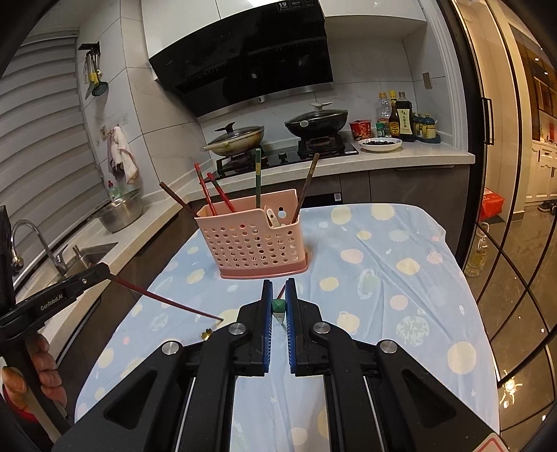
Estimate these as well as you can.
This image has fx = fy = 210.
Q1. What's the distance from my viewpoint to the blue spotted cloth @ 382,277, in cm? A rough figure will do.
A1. The camera is 34 cm from the blue spotted cloth @ 382,277.

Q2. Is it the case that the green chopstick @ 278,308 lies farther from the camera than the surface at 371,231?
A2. Nope.

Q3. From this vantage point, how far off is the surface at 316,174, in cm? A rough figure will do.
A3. Maybe 80 cm.

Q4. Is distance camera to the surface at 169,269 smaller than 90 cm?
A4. Yep.

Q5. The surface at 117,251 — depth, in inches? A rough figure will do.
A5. Maybe 23 in.

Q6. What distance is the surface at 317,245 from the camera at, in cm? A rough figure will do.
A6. Roughly 47 cm.

